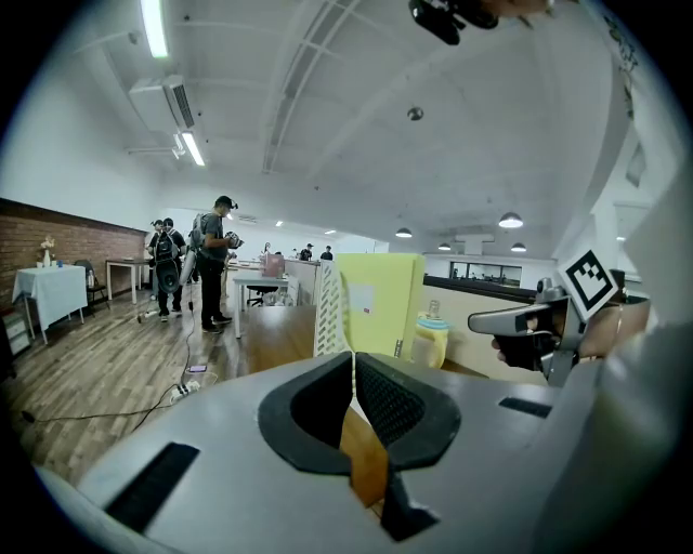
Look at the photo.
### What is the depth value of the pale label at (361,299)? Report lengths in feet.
1.1 feet, roughly.

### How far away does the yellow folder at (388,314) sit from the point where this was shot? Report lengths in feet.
0.9 feet from the camera.

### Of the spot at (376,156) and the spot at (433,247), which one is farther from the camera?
The spot at (433,247) is further.

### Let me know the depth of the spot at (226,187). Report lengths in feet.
Close to 11.9 feet.

